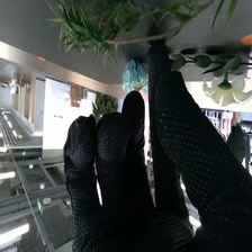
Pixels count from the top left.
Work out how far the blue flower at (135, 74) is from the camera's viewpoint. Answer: 17.2 cm.
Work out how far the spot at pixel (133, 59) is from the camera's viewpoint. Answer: 18.1 cm.
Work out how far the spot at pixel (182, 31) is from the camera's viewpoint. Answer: 11.3 cm.
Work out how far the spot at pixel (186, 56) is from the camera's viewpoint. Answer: 14.2 cm.
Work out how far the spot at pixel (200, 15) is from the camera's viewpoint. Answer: 9.6 cm.
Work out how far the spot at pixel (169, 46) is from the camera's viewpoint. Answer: 13.5 cm.
